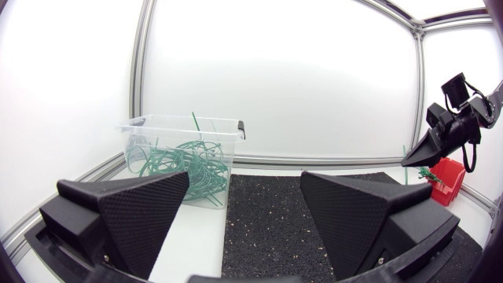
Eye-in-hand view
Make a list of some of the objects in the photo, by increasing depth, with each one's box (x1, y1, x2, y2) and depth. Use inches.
1. black speckled mat: [222, 172, 481, 282]; 11.4 in
2. clear plastic bin: [119, 115, 245, 209]; 12.4 in
3. green cable: [126, 138, 229, 207]; 13.1 in

